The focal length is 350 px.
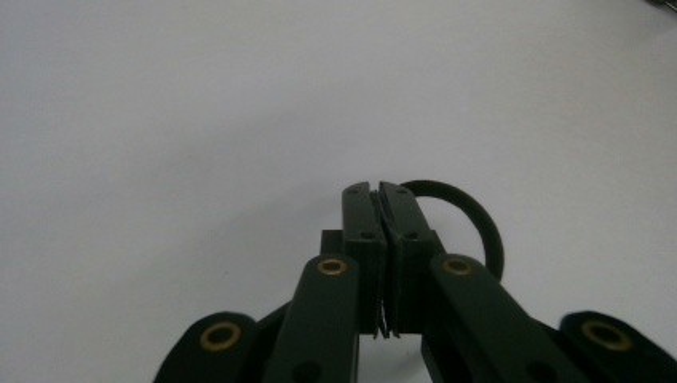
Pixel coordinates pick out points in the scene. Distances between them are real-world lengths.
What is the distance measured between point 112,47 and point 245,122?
9.1 cm

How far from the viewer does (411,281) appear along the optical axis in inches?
3.00

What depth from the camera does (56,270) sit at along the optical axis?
4.97 inches

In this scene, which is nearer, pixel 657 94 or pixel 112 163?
pixel 112 163

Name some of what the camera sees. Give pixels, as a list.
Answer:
- ring [473, 224]

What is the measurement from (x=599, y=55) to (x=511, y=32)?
0.056 m

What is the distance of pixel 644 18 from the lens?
0.787 ft

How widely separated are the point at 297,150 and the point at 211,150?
0.128ft

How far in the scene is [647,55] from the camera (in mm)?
220

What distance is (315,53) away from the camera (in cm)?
19.5

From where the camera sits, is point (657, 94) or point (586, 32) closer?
point (657, 94)

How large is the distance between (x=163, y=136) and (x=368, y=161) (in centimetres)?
9.5

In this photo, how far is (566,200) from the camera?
0.527ft

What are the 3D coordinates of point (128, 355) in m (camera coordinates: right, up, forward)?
(-0.070, -0.055, 0.115)

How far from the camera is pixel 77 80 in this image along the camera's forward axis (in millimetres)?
172

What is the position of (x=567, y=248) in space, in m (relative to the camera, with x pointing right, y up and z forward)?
(0.100, -0.025, 0.148)

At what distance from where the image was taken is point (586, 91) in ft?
0.651

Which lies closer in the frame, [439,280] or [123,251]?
[439,280]
